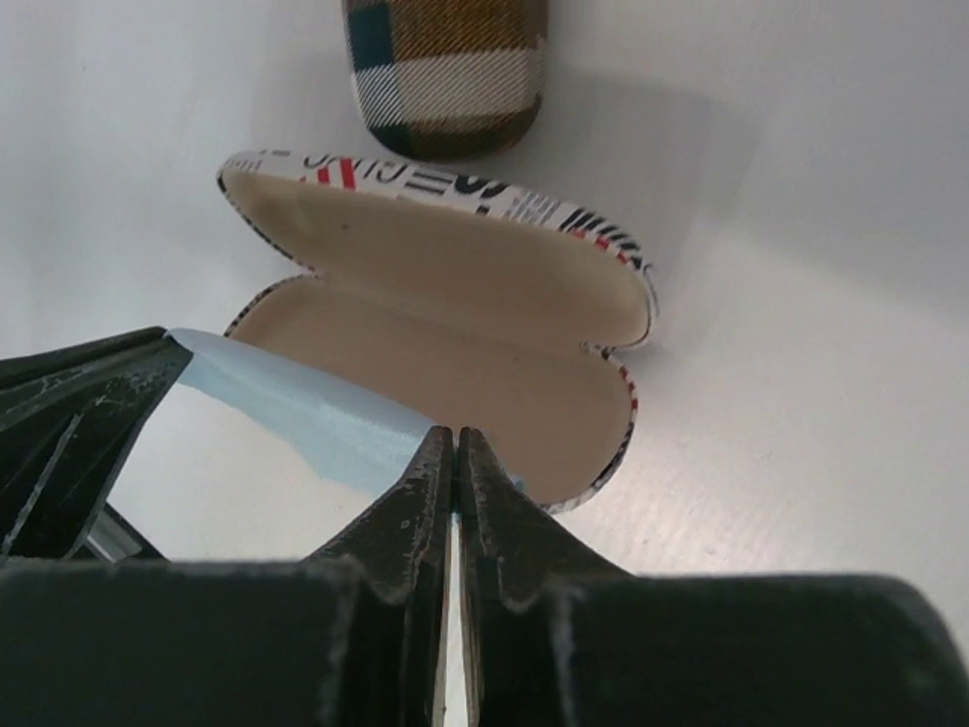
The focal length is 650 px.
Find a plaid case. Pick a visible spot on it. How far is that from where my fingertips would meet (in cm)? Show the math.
Where the fingertips would meet: at (454, 439), depth ≈ 14.9 cm
Plaid case: at (445, 53), depth ≈ 18.3 cm
Ahead = object depth − fingertip depth = 18.3 − 14.9 = 3.4 cm
Right of the fingertips ≈ -0.3 cm
Down from the fingertips ≈ -10.5 cm
Distance = √(ahead² + right² + down²) = √(3.4² + (-0.3)² + (-10.5)²) = 11.0 cm
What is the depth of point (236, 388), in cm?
20.8
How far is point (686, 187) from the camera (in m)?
0.19
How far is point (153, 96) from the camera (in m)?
0.30
